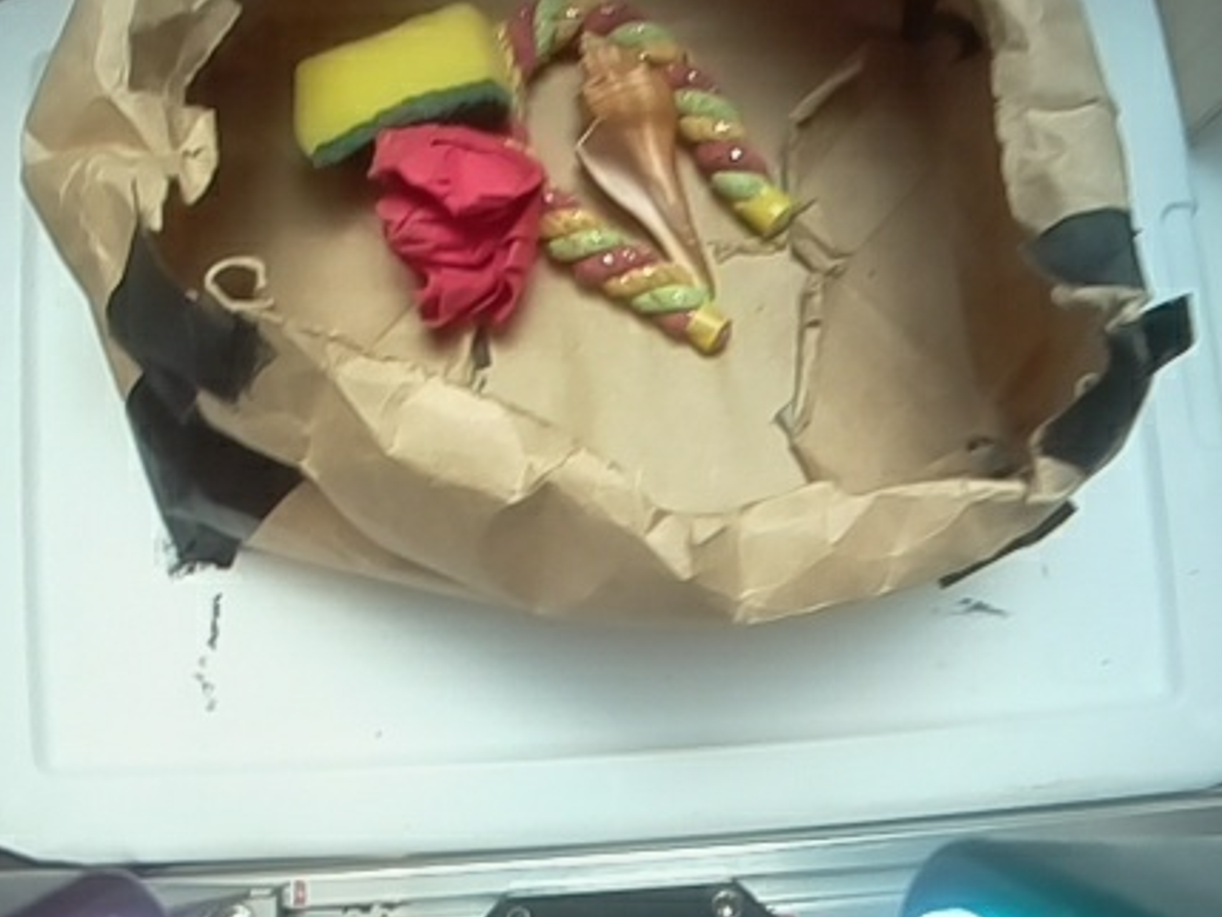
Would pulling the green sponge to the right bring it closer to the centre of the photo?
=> yes
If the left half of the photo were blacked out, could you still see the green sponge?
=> no
